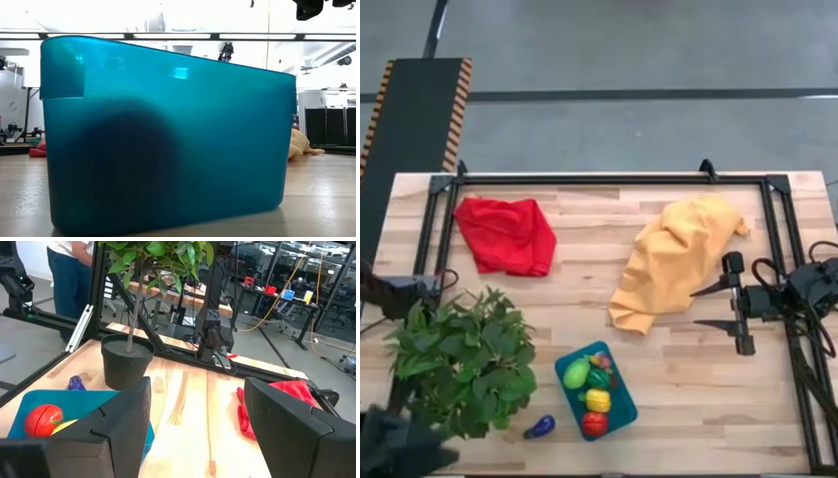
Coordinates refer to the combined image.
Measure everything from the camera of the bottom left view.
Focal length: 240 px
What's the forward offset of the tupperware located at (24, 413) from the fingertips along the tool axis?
Around 7.5 inches.

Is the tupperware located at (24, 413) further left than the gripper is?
Yes.

